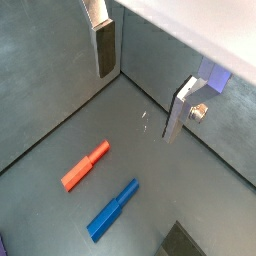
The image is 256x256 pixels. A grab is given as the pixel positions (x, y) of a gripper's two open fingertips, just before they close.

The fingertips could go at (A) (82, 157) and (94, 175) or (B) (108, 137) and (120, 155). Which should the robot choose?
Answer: A

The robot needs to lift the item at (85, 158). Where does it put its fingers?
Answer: [[81, 157], [92, 179]]

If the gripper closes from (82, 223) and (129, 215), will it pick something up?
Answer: Yes

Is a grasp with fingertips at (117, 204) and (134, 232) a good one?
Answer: No

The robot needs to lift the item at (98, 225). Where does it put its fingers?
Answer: [[107, 196], [123, 221]]

